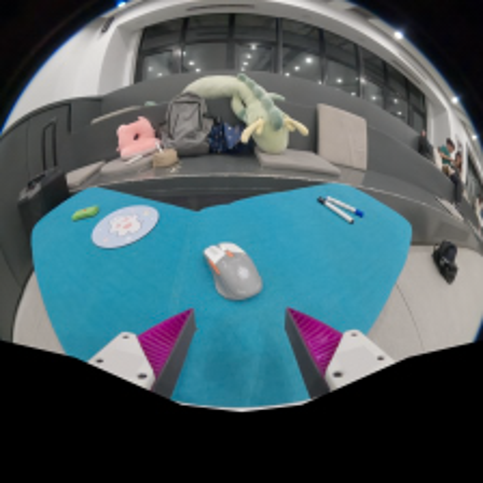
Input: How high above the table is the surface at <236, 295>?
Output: About 1.6 centimetres
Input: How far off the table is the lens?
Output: About 23.5 centimetres
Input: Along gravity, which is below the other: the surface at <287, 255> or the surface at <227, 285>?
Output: The surface at <287, 255>
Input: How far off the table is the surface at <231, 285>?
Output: About 2.4 centimetres
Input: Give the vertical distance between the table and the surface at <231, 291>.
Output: About 1.7 centimetres
